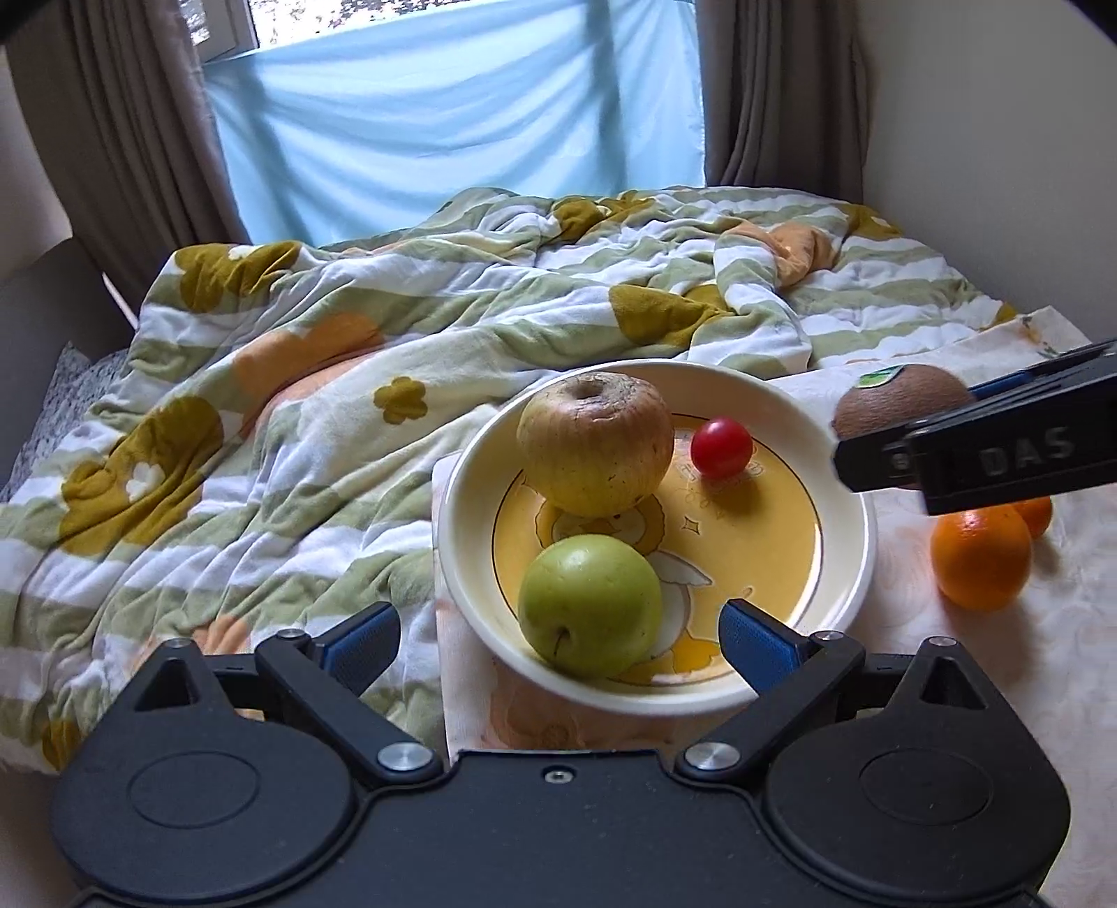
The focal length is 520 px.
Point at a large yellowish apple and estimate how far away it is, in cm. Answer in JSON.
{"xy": [595, 436], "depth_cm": 20.8}
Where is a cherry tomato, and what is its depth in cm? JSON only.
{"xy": [719, 445], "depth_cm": 24.4}
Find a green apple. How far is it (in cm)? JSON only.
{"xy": [591, 603], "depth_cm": 17.3}
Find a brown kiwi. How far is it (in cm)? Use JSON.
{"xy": [916, 392], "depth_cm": 14.2}
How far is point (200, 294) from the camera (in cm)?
70.7
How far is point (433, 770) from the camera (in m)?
0.059
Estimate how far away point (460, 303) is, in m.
0.746
